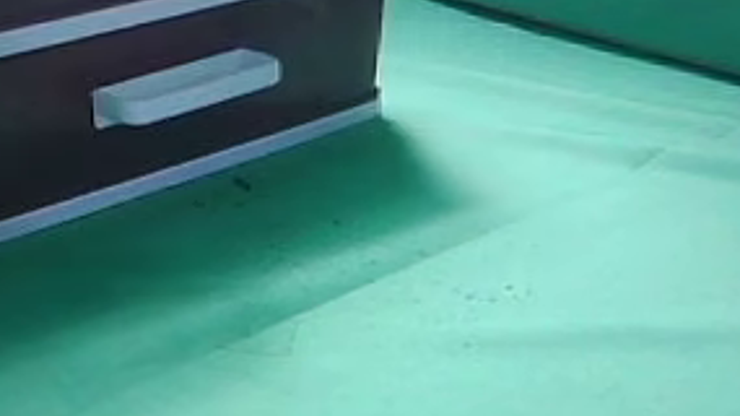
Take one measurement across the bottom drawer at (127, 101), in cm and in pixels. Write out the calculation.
Real size ≈ 7.8 cm
Endpoints: (114, 35), (143, 175)
Apparent size = √((143 − 114)² + (175 − 35)²) = 143 px
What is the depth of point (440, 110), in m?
0.799
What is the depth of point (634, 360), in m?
0.558
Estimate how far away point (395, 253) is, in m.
0.640
